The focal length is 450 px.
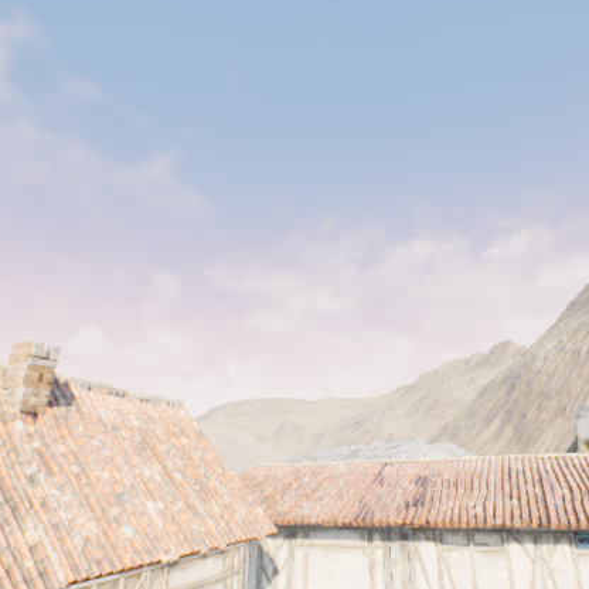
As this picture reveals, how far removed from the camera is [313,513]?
11917 millimetres

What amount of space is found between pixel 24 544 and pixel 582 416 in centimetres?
2360

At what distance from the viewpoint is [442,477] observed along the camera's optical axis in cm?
1263

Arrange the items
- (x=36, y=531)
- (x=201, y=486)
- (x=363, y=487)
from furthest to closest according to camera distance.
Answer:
(x=363, y=487) > (x=201, y=486) > (x=36, y=531)

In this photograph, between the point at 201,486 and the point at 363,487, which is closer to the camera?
the point at 201,486

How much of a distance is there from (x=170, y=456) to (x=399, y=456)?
1898cm

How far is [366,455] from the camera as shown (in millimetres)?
26957

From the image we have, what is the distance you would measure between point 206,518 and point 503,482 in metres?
7.69

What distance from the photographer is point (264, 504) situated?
1307 cm

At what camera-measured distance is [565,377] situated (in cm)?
5107

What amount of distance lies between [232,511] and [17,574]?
4716mm

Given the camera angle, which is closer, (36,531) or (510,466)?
(36,531)

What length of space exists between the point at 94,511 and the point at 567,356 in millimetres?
61457

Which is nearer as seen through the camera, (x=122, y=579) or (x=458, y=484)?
(x=122, y=579)

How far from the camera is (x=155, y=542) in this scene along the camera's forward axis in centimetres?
746

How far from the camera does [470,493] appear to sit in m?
11.3

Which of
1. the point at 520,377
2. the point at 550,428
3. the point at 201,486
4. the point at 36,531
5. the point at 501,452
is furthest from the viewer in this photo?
the point at 520,377

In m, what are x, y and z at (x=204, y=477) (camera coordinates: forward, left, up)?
(10.07, 1.86, -3.94)

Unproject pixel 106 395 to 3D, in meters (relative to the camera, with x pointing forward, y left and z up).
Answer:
(10.30, 3.96, -2.18)

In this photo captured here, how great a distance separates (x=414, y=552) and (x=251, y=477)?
6.40 meters

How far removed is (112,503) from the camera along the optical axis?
7541 mm

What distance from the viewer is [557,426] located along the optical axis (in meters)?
43.6

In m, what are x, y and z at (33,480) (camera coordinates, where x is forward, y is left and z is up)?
(6.90, 3.64, -2.64)
